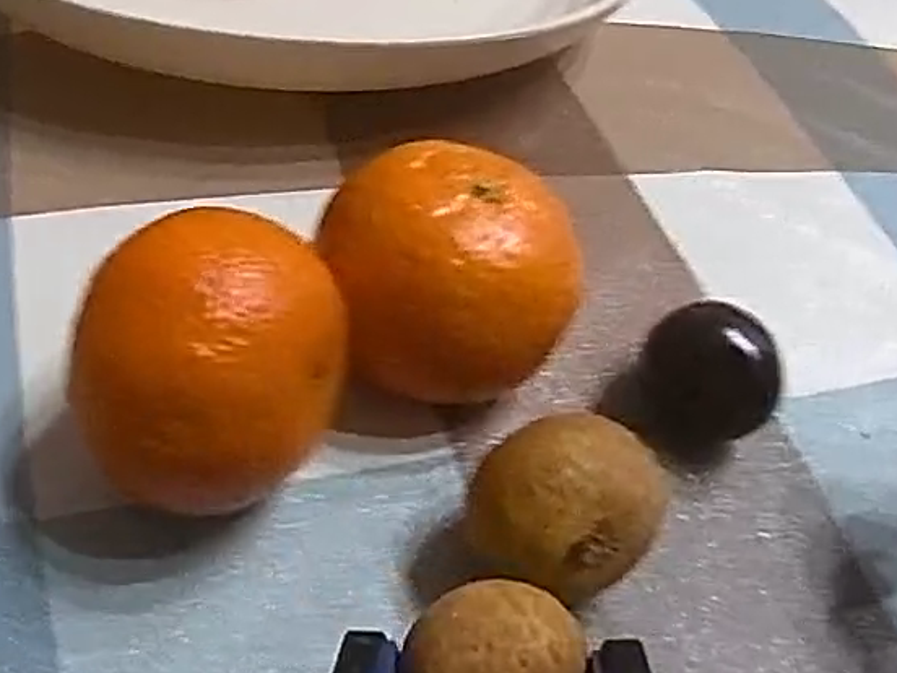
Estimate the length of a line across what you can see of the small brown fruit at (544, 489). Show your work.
True size ≈ 2.8 cm
Edges: (485, 460), (650, 542)
Size in pixels = sqrt((650 - 485)^2 + (542 - 460)^2) = 184 px
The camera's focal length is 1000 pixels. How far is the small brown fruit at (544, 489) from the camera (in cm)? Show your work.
Depth = focal length * true size / size in pixels = 1000 * 2.8 / 184 = 15.2 cm
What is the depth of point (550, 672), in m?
0.126
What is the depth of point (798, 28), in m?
0.329
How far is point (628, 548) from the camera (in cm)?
15.0
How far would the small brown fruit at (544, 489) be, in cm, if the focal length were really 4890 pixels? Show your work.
Depth = focal length * true size / size in pixels = 4890 * 2.8 / 184 = 74.4 cm
